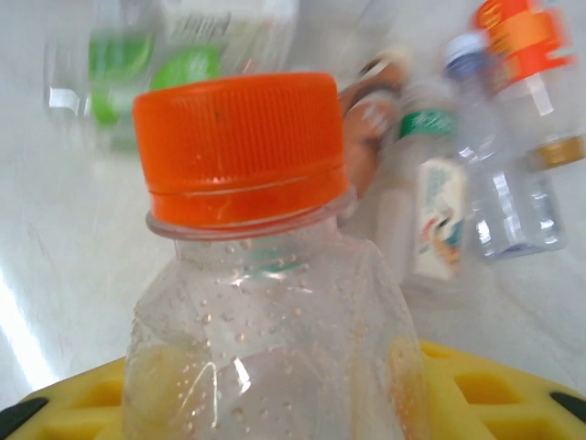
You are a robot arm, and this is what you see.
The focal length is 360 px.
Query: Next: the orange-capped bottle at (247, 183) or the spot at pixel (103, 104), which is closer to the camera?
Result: orange-capped bottle at (247, 183)
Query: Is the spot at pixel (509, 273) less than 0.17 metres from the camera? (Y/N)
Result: N.
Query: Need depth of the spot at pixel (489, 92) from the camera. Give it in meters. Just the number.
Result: 0.318
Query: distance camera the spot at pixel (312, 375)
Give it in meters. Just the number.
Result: 0.061
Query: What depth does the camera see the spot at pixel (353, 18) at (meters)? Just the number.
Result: 0.318
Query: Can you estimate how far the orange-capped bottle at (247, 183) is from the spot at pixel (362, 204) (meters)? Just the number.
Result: 0.217
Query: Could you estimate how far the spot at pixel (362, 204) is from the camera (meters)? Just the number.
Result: 0.274
